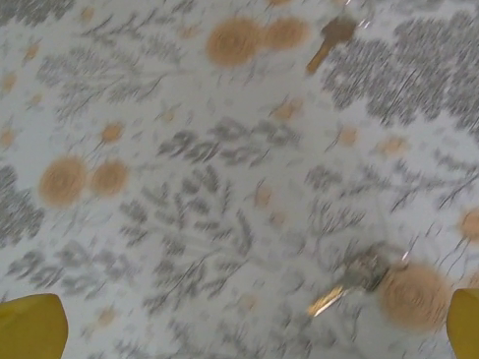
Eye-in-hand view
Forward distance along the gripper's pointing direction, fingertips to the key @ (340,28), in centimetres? 23.1
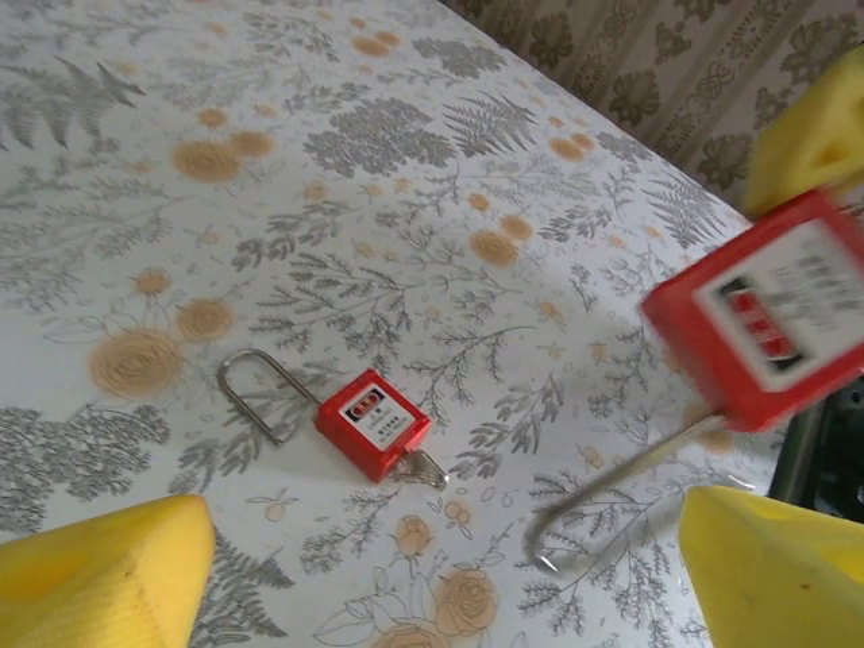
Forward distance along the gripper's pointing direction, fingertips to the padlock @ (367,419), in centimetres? 14.6
